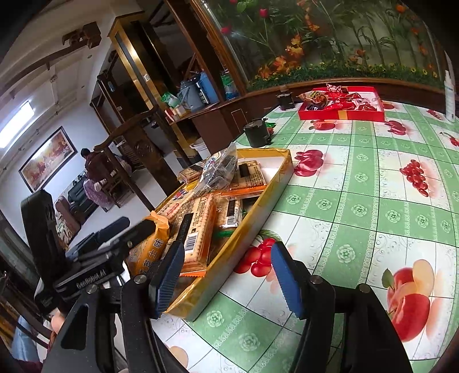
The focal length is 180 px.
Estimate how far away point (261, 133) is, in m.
0.40
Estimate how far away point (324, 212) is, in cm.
20.9
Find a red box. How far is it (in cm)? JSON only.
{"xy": [341, 115], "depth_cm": 35.7}
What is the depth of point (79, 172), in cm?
343.5
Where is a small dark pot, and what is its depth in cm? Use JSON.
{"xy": [257, 133], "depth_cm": 40.1}
